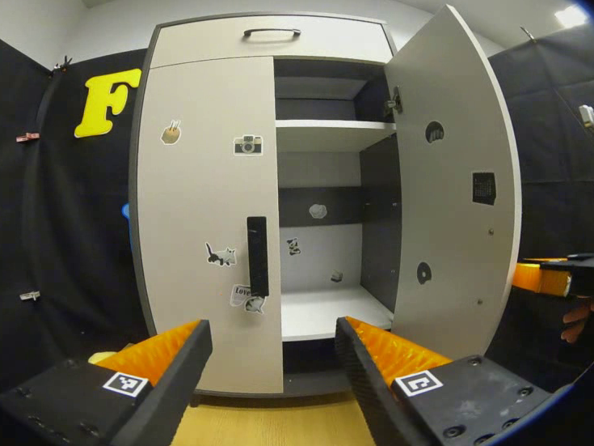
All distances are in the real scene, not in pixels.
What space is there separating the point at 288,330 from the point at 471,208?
44.8 centimetres

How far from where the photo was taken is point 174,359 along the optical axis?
0.10 metres

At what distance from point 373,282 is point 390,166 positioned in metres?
0.36

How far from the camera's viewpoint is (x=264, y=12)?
398mm

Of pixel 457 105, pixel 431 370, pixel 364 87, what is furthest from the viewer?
pixel 364 87

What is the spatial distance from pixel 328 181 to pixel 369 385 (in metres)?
0.71

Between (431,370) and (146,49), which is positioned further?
(146,49)

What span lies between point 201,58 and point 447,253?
605 millimetres

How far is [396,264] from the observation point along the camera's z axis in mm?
565

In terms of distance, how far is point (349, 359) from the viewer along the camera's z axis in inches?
4.63

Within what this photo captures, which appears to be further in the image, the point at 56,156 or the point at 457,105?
the point at 56,156

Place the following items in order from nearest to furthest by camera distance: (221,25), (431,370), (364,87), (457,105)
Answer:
(431,370) < (457,105) < (221,25) < (364,87)

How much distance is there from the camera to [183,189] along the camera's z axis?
0.42 meters

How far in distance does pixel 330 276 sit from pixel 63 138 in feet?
3.85

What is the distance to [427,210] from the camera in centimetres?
41.1

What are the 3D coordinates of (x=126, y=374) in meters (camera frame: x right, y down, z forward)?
(-0.065, 0.072, 0.070)

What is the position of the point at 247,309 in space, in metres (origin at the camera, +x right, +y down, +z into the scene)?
(-0.088, 0.185, 0.454)

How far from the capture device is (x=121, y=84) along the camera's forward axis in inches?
27.95

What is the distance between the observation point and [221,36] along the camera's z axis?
393 millimetres

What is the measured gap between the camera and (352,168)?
761mm

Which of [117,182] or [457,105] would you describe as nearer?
[457,105]

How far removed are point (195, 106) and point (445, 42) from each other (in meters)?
0.45

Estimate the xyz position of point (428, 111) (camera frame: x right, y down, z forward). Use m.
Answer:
(0.226, -0.203, 0.355)
